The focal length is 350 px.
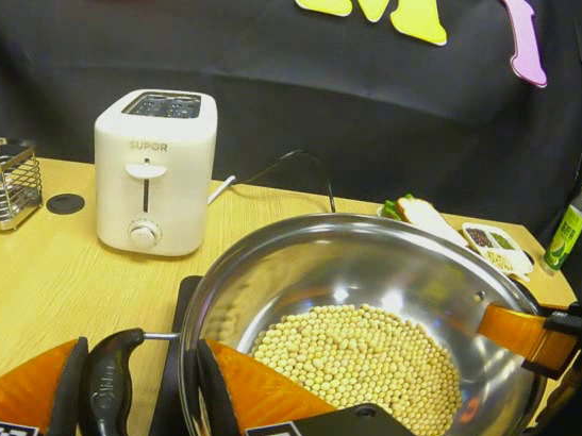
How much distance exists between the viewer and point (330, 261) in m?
0.27

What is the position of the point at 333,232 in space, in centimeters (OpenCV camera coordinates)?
(3.4, 1.2, 26.3)

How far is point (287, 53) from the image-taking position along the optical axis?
0.55 metres

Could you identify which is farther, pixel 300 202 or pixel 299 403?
pixel 300 202

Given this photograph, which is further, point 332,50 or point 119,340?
point 332,50

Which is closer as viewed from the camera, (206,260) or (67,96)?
(206,260)

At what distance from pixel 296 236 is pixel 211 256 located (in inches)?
6.18

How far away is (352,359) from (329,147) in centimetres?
51.4

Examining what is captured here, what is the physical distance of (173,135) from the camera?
270 mm

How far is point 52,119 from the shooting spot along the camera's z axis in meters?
0.47

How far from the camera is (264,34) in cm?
52.3

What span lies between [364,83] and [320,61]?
0.10 m

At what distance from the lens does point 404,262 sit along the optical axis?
0.29 meters

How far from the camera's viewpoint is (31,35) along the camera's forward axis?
0.37 metres

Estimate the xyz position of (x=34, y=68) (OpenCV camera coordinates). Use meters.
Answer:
(-0.413, -0.303, 0.406)

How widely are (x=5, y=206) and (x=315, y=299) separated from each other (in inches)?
12.68

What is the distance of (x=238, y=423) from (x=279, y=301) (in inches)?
6.48

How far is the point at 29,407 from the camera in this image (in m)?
0.06

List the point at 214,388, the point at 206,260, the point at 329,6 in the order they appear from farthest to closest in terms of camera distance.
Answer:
the point at 329,6 → the point at 206,260 → the point at 214,388

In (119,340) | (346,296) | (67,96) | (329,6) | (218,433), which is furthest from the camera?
(329,6)

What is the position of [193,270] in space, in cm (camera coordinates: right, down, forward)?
(-9.8, 6.2, 33.5)

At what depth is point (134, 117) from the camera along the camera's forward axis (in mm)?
276

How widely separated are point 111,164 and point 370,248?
0.788 ft
